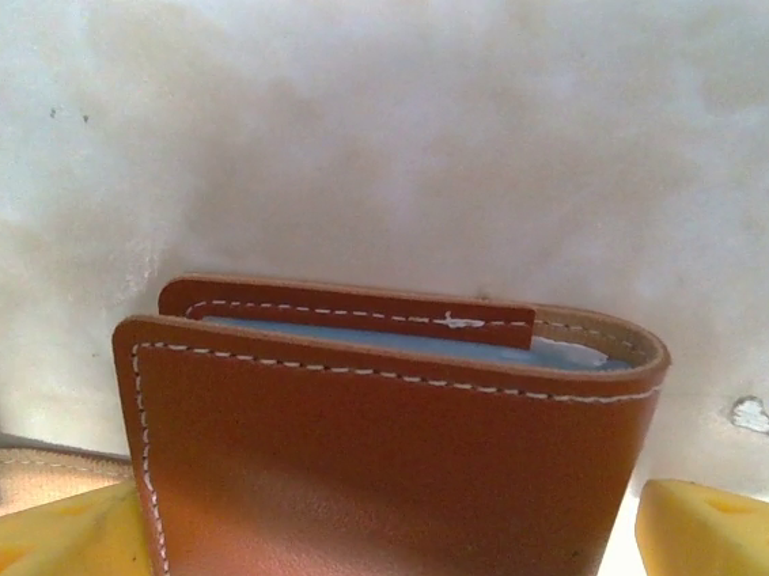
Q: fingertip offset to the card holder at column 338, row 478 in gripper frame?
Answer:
left: 0.9 centimeters; up: 1.8 centimeters; back: 1.2 centimeters
